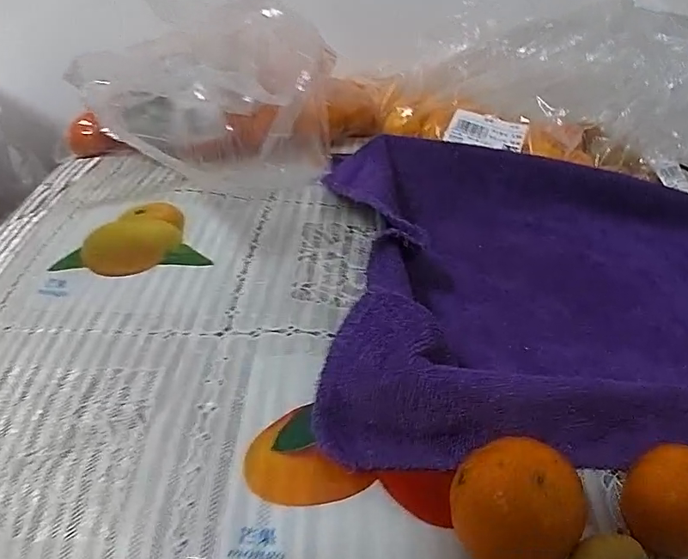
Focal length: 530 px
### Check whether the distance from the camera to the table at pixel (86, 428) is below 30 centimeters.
Yes.

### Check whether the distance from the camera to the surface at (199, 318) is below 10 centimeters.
No.

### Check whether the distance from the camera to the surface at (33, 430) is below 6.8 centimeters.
No.

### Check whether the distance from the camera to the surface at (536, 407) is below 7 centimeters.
No.

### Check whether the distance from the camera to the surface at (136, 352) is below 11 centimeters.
No.

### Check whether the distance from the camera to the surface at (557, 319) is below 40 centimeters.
Yes.

